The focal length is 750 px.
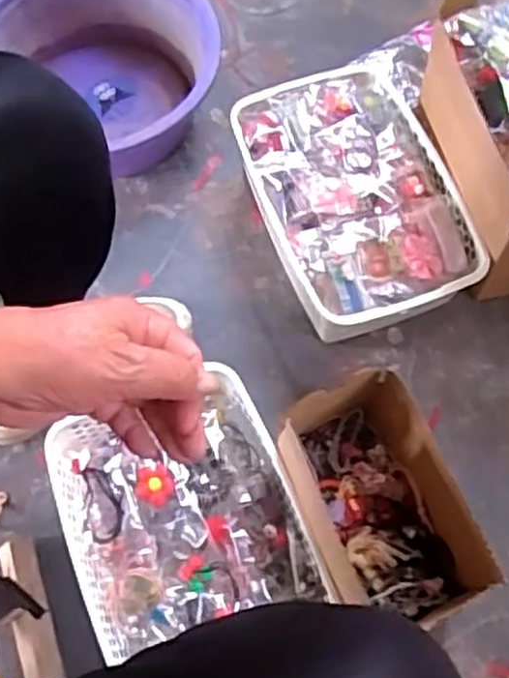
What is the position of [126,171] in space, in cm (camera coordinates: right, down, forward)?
(-16.0, -21.0, 93.4)

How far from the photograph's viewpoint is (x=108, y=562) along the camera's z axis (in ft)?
2.239

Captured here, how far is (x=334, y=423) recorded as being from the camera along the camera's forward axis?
72.3cm

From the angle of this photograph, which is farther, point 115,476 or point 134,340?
point 115,476

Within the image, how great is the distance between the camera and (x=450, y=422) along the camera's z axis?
2.659ft

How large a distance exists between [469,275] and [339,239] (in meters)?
0.135

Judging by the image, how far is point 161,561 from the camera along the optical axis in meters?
0.683

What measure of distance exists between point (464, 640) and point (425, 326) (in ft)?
1.057

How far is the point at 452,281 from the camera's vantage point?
75.5 centimetres

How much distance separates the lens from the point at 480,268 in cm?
76.0

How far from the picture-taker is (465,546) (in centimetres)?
61.6

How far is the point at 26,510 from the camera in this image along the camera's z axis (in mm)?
760

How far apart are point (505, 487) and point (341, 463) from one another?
191 mm

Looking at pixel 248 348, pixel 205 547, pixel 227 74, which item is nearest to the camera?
pixel 205 547

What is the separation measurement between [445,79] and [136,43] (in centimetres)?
44.4

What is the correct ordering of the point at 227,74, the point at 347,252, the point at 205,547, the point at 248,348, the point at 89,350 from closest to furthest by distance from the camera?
the point at 89,350, the point at 205,547, the point at 347,252, the point at 248,348, the point at 227,74

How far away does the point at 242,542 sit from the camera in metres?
0.684

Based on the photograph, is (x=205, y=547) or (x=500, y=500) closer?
(x=205, y=547)

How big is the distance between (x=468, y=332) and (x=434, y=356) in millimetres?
47

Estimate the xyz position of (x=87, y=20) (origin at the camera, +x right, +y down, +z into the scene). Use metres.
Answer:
(-0.216, -0.413, 0.962)

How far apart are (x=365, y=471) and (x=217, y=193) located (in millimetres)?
382

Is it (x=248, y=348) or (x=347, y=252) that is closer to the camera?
(x=347, y=252)

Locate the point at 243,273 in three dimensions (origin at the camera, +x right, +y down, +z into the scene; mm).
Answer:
(-13, -77, 872)
